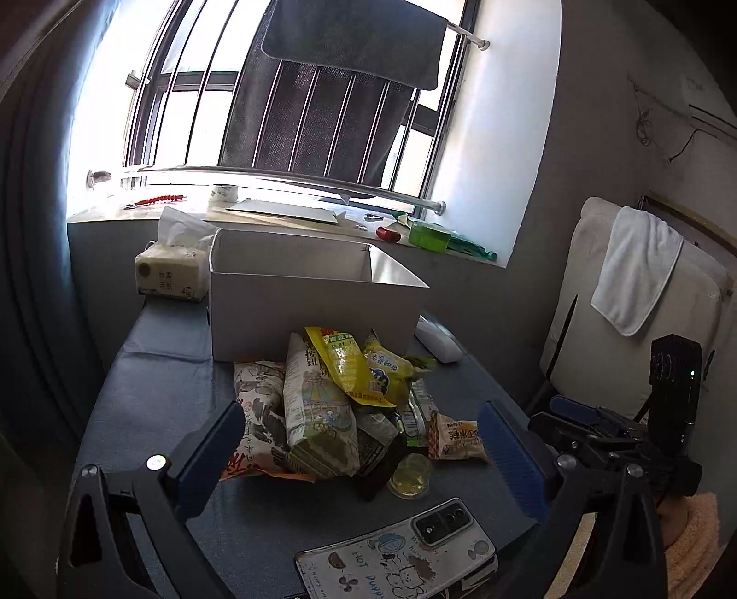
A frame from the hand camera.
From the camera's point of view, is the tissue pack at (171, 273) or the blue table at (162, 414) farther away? the tissue pack
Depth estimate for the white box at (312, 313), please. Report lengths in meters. 0.334 meters
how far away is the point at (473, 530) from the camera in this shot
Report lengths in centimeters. 18.7 centimeters
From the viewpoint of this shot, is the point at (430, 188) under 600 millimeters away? no
